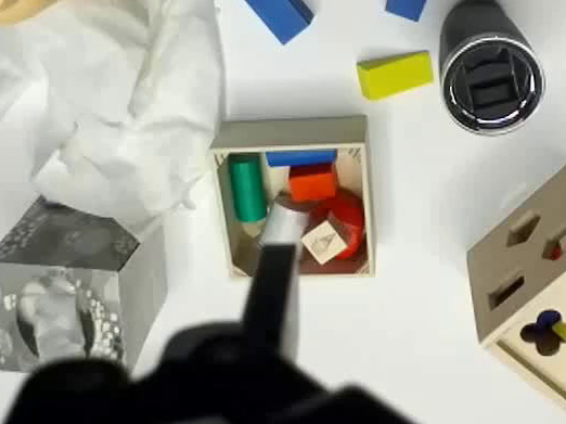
how wide would u say the lid located at column 494, row 77 is
Tell me briefly. -> Roughly 6.8 cm.
Give me the depth of the lid located at column 494, row 77. Tell me briefly. -> Depth: 55.4 cm.
